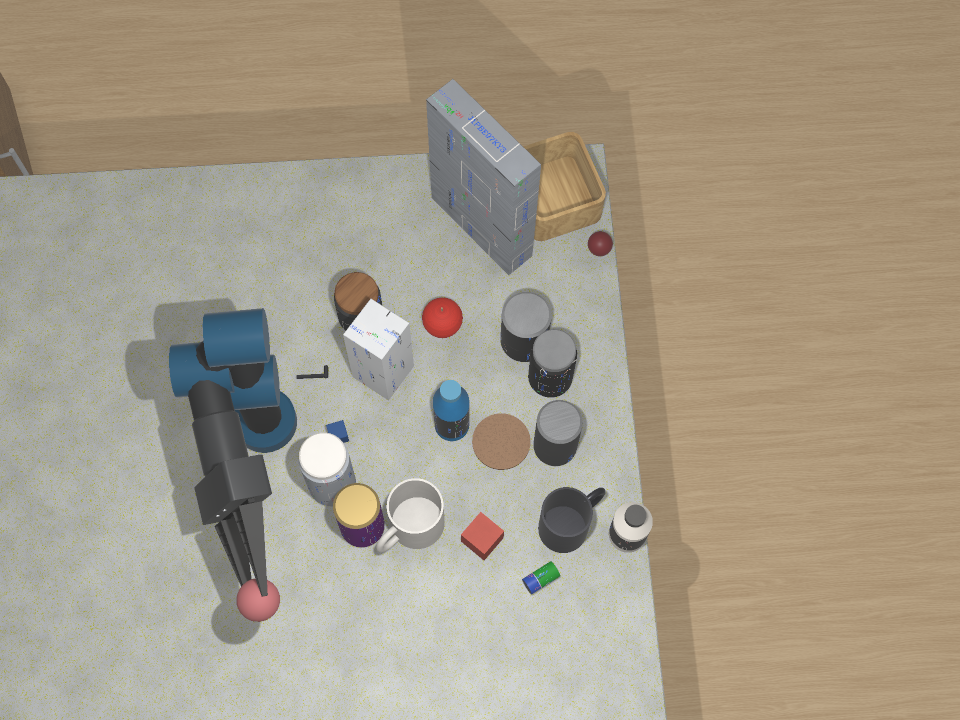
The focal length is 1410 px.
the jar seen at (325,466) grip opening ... 7 centimeters
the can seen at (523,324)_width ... 7 centimeters
